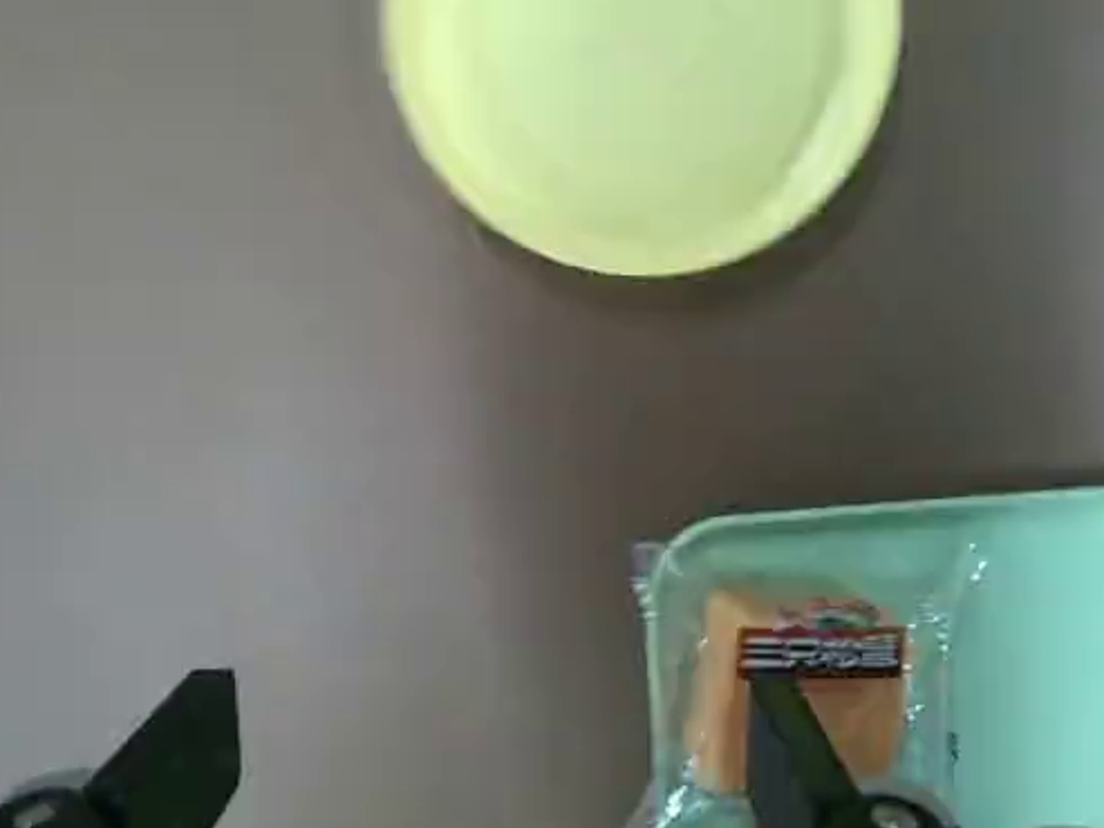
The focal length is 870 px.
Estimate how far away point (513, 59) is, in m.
0.33
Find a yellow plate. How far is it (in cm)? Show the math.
Pixel: (641, 57)
Endpoints: (384, 67), (896, 67)
Apparent span = 896 - 384 = 512 px
Real span ~ 18.9 cm
Depth = focal length * real span / apparent span = 870 * 18.9 / 512 = 32.1 cm
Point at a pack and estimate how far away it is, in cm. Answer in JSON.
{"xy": [861, 717], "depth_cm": 31.4}
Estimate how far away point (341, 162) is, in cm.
33.2
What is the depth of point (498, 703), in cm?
35.8
